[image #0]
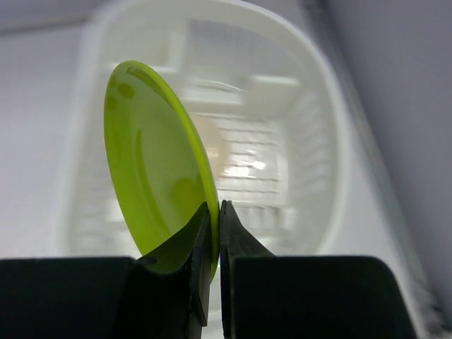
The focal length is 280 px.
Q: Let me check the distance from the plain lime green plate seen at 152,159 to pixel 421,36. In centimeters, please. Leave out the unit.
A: 45.4
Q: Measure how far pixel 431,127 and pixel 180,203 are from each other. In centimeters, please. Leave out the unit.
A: 44.0
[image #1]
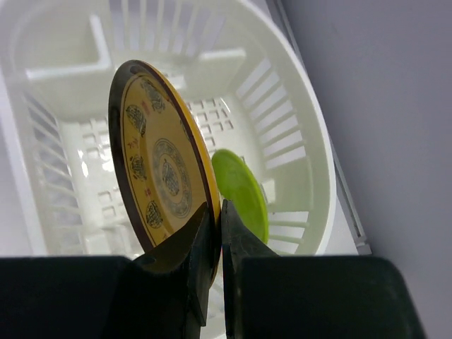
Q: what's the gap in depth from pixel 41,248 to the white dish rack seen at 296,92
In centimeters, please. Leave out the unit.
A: 14.1
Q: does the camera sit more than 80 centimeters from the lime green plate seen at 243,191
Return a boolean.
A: false
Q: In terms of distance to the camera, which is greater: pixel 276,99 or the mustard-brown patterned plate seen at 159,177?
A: pixel 276,99
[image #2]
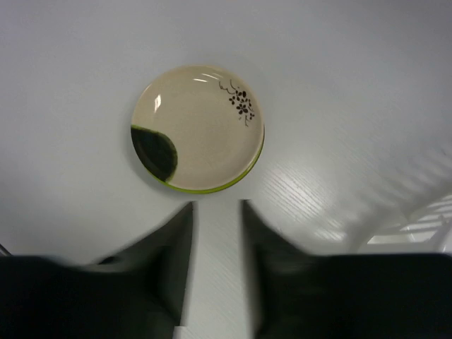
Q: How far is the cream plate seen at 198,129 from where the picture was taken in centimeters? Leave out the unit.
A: 35.0
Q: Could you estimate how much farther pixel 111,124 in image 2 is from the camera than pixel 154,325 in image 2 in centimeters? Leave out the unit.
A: 28.2
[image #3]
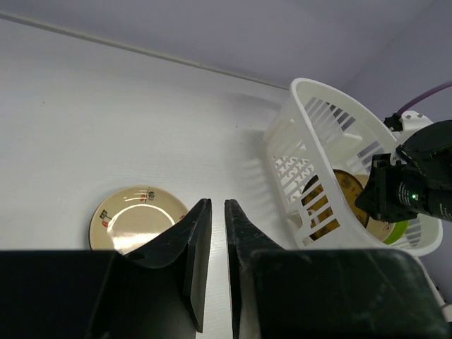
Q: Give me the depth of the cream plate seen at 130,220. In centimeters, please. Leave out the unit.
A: 40.6
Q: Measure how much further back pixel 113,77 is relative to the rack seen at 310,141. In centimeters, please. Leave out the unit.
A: 7.5
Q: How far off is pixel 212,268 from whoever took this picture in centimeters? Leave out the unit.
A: 43.4
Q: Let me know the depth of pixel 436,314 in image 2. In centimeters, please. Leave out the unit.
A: 3.0
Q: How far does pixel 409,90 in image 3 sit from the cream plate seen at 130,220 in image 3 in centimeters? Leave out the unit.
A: 85.4
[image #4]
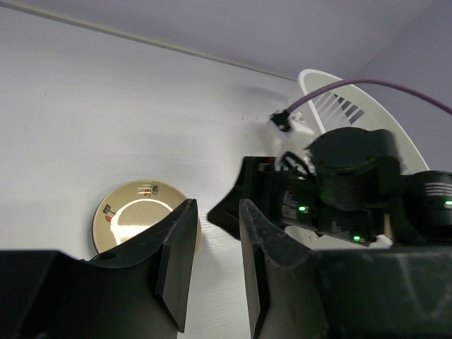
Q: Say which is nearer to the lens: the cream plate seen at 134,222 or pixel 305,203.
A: pixel 305,203
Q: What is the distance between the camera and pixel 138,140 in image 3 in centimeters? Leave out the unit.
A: 50.0
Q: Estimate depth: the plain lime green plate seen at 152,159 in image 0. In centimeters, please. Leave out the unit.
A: 20.7
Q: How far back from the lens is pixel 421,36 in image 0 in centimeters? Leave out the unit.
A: 42.0
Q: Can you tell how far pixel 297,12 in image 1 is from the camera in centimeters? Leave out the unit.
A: 57.6
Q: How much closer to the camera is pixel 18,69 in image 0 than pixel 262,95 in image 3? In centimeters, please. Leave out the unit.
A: 27.1
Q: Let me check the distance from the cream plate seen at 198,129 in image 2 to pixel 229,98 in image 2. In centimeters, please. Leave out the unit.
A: 5.7
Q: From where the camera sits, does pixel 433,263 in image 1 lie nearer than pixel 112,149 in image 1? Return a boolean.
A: false
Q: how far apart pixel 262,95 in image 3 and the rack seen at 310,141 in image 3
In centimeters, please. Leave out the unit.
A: 35.8
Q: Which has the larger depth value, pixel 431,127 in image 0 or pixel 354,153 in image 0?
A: pixel 354,153 in image 0
